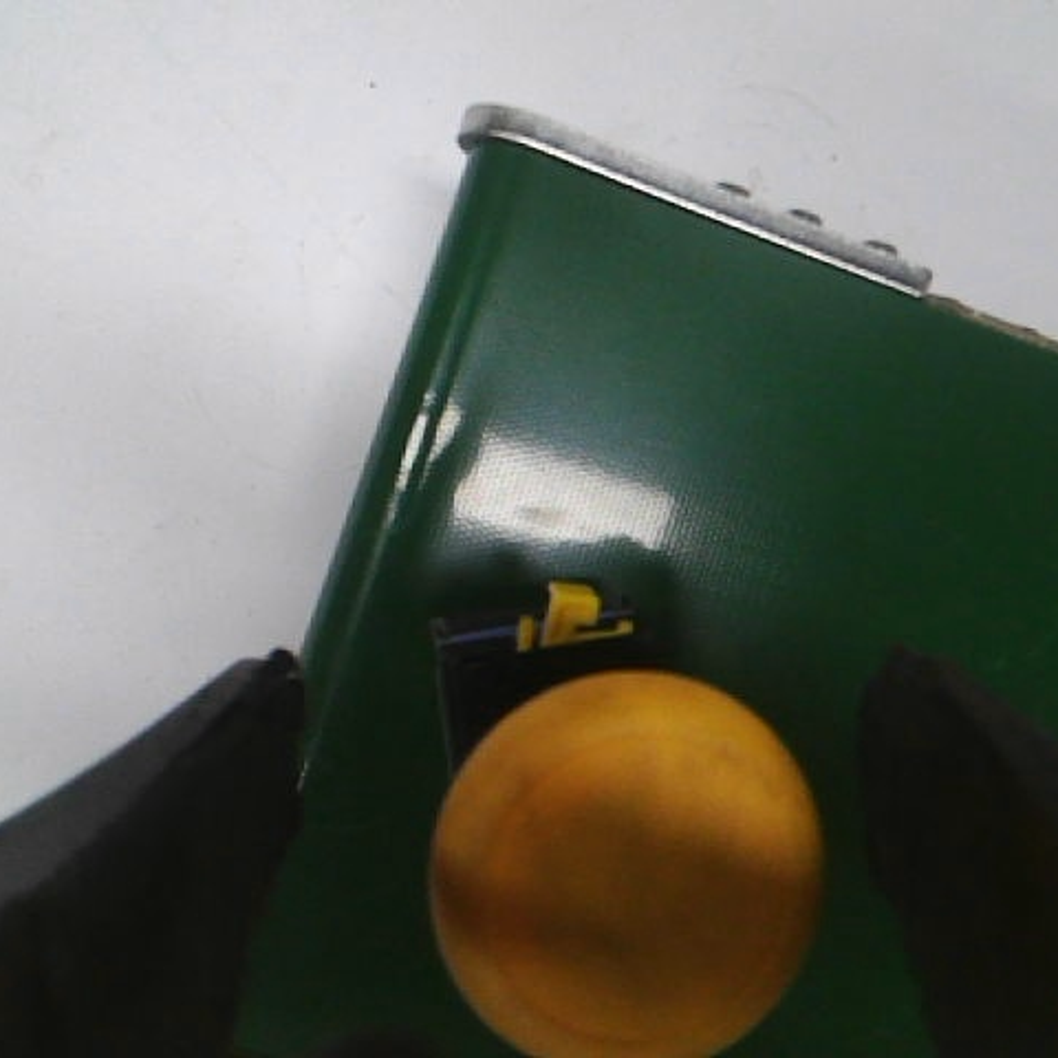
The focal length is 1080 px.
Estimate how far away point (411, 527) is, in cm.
17.2
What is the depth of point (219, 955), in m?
0.100
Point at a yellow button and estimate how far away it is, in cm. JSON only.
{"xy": [629, 862], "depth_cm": 12.4}
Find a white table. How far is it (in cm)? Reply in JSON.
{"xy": [100, 333], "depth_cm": 22.9}
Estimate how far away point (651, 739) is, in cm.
12.7
